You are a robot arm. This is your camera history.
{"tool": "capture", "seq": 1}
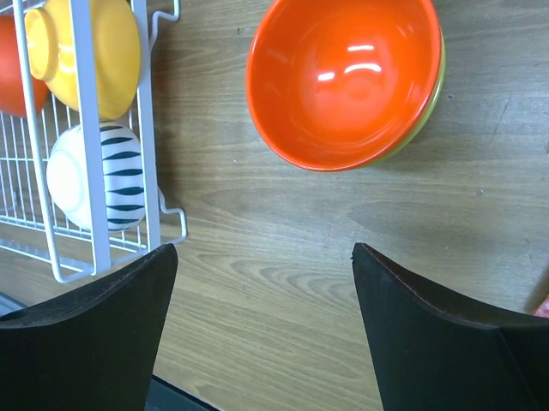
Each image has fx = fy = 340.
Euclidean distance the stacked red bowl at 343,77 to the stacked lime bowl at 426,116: 59 mm
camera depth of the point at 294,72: 216 mm
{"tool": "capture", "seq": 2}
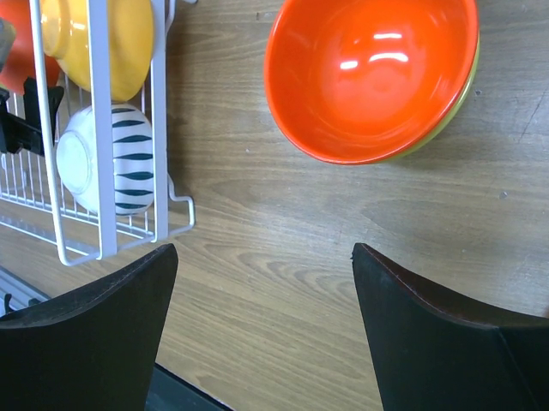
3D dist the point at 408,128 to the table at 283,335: 229 mm
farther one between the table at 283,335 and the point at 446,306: the table at 283,335
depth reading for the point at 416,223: 243 mm
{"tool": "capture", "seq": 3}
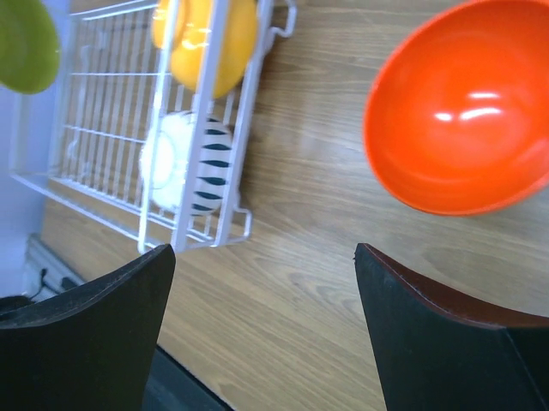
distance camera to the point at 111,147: 548 mm
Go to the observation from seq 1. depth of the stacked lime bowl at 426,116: 173 mm
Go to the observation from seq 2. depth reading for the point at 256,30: 288 mm
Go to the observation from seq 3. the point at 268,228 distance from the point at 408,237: 146 mm
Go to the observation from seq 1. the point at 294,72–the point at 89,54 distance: 157 mm
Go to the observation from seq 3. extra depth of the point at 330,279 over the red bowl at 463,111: 134 mm
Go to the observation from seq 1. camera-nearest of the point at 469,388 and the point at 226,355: the point at 469,388
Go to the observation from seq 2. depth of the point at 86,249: 291 mm
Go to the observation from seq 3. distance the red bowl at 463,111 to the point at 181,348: 430 mm
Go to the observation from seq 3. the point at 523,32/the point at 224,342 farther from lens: the point at 224,342
